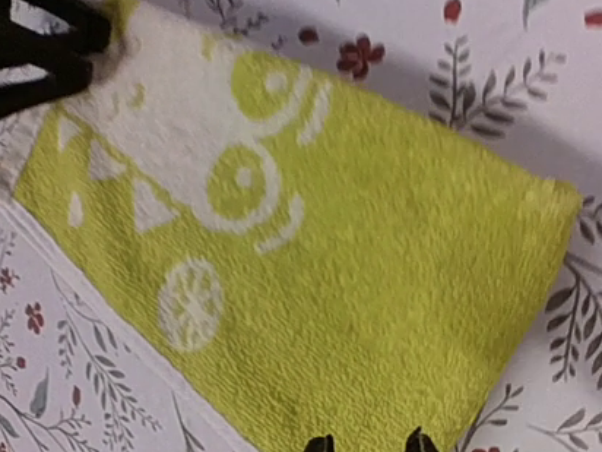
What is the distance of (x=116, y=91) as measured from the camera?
196 mm

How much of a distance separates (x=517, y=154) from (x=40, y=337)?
9.09 inches

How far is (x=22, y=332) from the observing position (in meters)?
0.234

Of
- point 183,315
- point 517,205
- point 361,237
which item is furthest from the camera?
point 183,315

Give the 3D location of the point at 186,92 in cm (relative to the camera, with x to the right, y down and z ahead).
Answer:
(-4.4, -4.9, 17.9)

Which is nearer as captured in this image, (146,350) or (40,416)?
(146,350)

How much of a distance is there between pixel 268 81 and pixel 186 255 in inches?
2.61

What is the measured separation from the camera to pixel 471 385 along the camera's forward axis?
0.415 ft

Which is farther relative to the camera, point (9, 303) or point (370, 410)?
point (9, 303)

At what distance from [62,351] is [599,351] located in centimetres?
22.4

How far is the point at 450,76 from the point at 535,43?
0.101 ft

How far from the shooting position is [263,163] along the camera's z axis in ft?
0.533

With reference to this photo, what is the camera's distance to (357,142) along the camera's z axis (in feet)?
0.478

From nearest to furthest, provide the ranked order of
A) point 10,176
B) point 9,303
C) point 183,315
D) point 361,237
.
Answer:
point 361,237 → point 183,315 → point 10,176 → point 9,303

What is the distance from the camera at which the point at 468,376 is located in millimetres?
127

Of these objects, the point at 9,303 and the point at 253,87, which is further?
the point at 9,303

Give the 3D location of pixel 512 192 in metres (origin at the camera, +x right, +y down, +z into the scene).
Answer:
(0.056, -0.009, 0.124)

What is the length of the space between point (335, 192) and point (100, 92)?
120 mm

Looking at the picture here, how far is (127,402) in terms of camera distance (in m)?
0.197

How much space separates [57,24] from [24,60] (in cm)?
9.6

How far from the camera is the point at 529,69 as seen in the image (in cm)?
14.1

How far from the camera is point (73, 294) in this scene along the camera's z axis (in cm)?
21.7

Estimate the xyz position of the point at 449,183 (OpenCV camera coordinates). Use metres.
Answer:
(0.041, -0.012, 0.132)
